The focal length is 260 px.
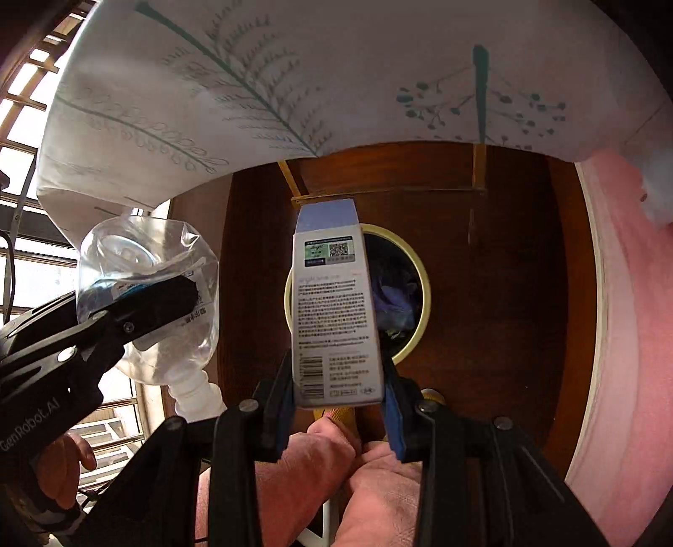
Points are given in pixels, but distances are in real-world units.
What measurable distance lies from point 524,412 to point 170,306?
724mm

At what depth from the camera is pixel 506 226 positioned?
52.0 cm

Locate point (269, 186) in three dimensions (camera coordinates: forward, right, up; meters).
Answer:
(0.800, -0.230, 0.349)

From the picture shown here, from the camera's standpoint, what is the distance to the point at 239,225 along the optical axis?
794 millimetres

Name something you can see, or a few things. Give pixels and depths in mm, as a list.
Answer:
- yellow-rimmed bin (422, 274): 357 mm
- carton (332, 303): 110 mm

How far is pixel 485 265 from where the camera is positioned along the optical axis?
21.12 inches

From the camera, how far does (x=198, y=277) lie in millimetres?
104

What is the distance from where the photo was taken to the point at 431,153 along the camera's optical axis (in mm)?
617

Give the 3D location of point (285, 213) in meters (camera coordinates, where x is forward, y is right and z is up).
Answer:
(0.764, -0.160, 0.237)

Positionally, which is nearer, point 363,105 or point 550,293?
point 363,105

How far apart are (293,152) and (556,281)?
648 millimetres

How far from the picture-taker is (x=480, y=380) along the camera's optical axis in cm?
52.0

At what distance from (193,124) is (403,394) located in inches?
6.81

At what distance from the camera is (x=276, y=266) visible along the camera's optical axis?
75.9 centimetres

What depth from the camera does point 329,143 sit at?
0.136 metres

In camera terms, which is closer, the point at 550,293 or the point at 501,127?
the point at 501,127

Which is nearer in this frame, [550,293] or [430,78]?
[430,78]

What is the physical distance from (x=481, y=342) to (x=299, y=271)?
55.9 cm
